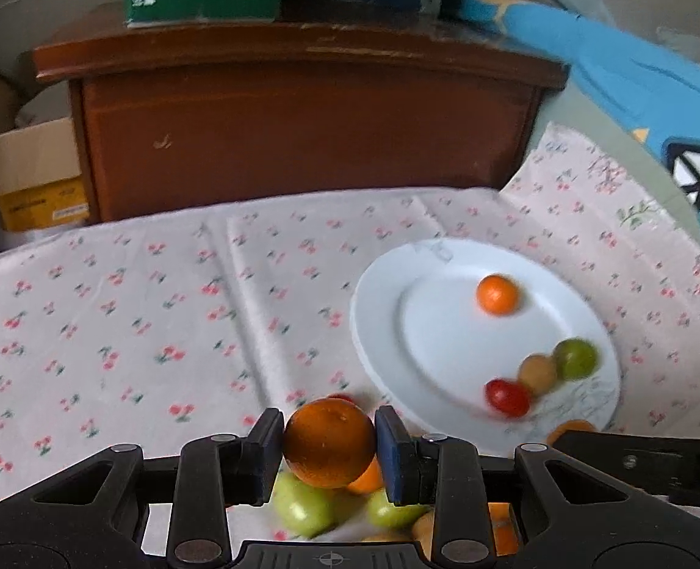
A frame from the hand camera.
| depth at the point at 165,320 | 11.4 in. |
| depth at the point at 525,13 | 17.7 in. |
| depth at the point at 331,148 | 15.7 in. |
